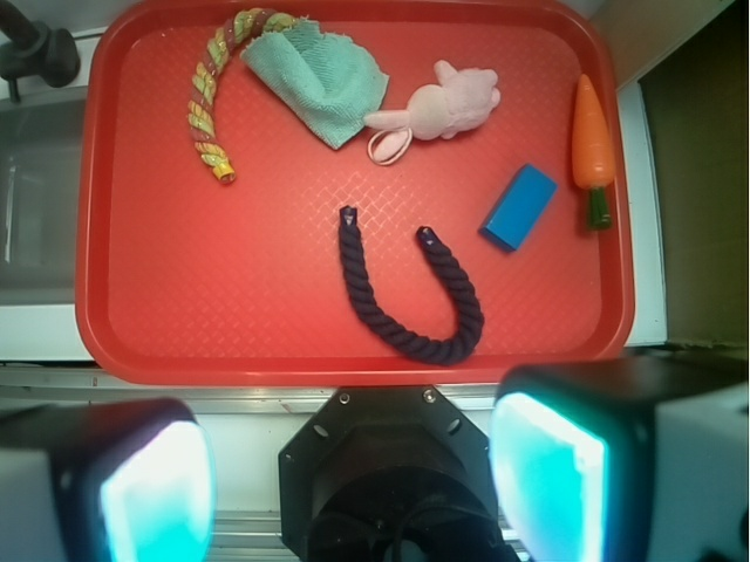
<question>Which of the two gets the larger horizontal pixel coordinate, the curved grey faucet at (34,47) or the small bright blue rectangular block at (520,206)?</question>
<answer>the small bright blue rectangular block</answer>
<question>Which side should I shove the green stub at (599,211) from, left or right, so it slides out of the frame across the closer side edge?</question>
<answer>left</answer>
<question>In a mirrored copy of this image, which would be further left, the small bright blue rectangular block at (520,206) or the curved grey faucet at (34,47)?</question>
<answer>the small bright blue rectangular block</answer>
